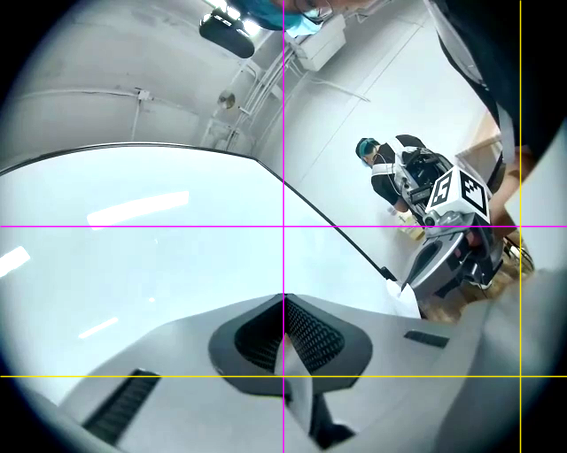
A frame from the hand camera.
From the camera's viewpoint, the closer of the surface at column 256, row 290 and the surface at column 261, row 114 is the surface at column 256, row 290.
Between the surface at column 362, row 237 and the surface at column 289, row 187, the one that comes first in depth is the surface at column 289, row 187.
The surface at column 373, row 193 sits 4.9 ft from the camera.
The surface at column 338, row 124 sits 4.9 ft from the camera.
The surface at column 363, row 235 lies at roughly 5.4 ft from the camera.
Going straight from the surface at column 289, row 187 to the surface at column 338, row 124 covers 5.8 ft.
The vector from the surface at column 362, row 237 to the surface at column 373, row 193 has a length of 1.9 ft.
